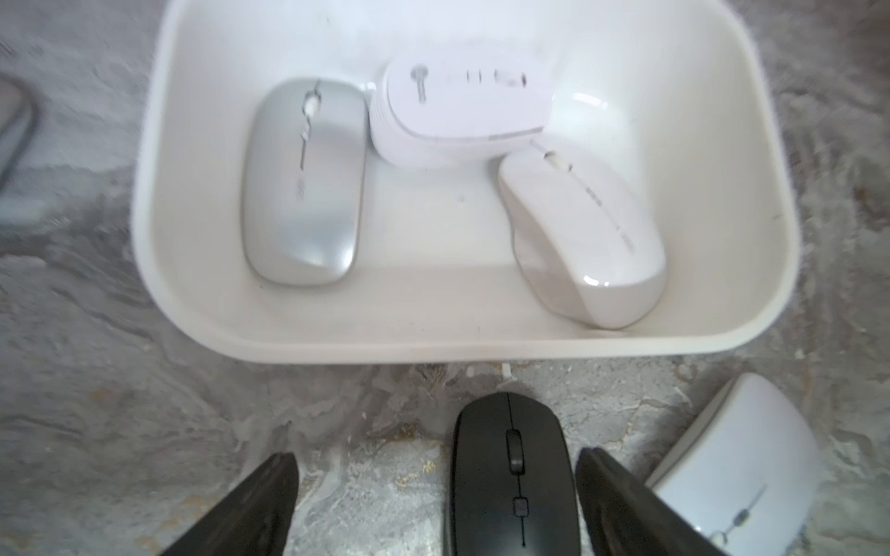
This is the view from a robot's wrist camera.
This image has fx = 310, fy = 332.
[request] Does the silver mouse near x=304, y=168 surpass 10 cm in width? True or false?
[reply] False
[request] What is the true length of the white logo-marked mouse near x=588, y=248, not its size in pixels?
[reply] 9.9 cm
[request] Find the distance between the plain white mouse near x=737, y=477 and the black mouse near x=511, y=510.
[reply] 10.9 cm
